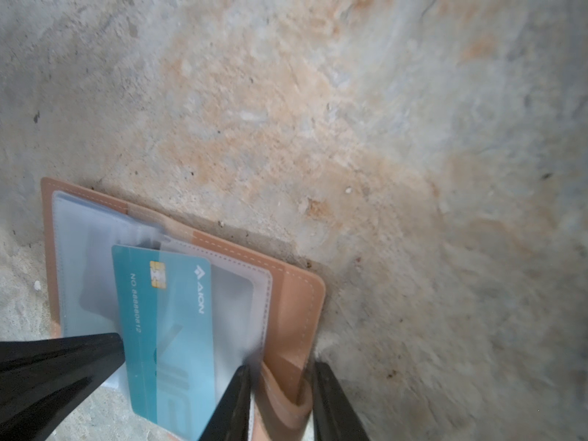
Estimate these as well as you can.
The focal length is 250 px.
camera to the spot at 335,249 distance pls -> Measured from the camera, the spot at 335,249 is 91 mm away.
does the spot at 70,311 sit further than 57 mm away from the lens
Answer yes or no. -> yes
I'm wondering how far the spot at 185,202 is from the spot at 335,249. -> The real-world distance between the spot at 335,249 and the spot at 185,202 is approximately 71 mm.
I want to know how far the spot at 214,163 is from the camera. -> The spot at 214,163 sits 106 mm from the camera.
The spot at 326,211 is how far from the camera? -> The spot at 326,211 sits 91 mm from the camera.
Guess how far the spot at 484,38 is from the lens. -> The spot at 484,38 lies at roughly 73 mm from the camera.
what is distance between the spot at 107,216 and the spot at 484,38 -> A straight line from the spot at 107,216 to the spot at 484,38 would be 159 mm long.
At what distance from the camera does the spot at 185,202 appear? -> The camera sees the spot at 185,202 at a depth of 113 mm.
